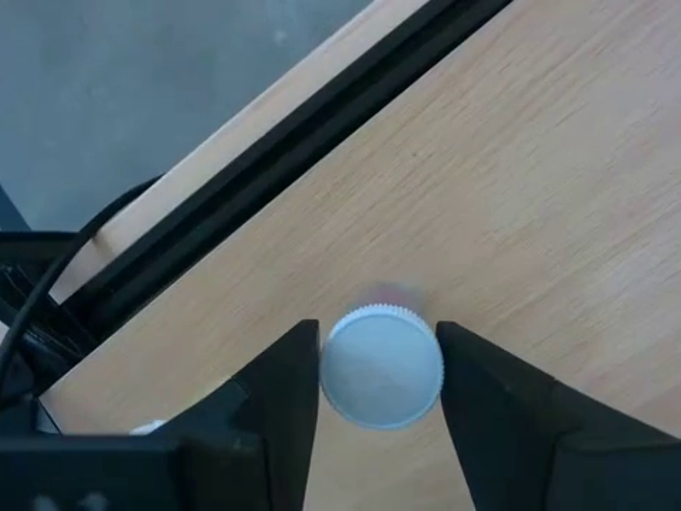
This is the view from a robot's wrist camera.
- distance camera to the small white-capped bottle at (379,365): 3.8 inches
- measured depth of pixel (616,213): 5.9 inches
- range to pixel (412,443): 6.5 inches
- d(pixel (328,219), the small white-capped bottle at (379,365)): 3.1 inches
